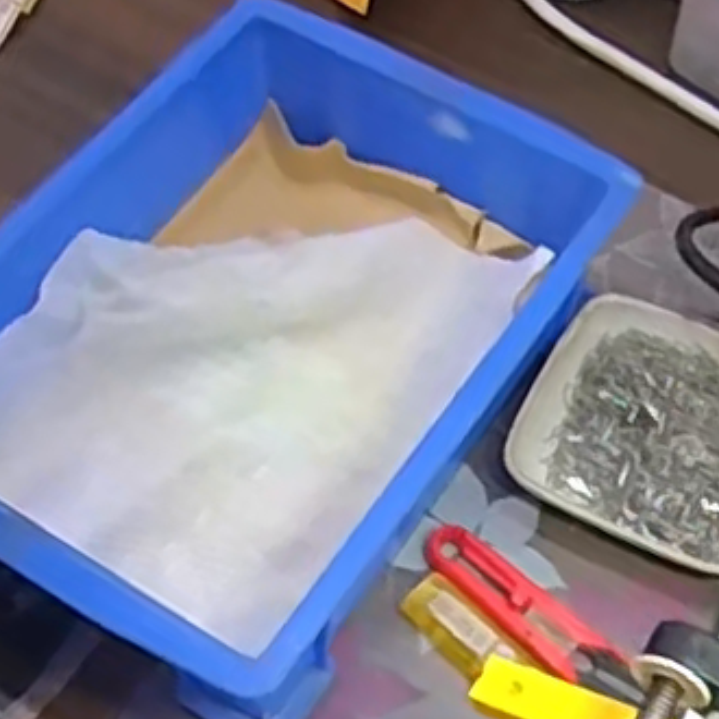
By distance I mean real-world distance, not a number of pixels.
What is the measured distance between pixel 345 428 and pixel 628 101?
217 millimetres

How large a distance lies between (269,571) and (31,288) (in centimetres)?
13.3

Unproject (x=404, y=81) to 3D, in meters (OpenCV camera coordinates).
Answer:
(0.017, -0.106, 0.485)

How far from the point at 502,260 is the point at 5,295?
18.9cm

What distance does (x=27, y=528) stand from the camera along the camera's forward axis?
369mm

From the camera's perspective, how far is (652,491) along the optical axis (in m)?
0.443

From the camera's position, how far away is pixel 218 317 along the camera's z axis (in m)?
0.476

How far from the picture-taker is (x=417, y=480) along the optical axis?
0.387m

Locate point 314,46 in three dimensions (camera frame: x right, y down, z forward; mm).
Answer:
(-17, -122, 500)

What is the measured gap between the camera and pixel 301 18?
1.657 feet

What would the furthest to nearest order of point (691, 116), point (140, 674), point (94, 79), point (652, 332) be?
1. point (94, 79)
2. point (691, 116)
3. point (652, 332)
4. point (140, 674)

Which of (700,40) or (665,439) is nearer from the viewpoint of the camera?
(665,439)

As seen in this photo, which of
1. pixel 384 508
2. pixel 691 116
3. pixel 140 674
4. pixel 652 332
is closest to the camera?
pixel 384 508

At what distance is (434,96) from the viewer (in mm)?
482

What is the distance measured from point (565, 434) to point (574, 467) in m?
0.015

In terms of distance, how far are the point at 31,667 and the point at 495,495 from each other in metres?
0.178

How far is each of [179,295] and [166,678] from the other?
0.473 ft

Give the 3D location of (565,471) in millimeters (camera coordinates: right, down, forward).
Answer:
(77, 42, 464)

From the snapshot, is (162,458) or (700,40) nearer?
(162,458)

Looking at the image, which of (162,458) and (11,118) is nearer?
(162,458)

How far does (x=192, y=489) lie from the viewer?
44.2 cm

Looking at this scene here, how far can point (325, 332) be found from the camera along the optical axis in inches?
18.97

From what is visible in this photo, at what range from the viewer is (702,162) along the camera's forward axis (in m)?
0.559
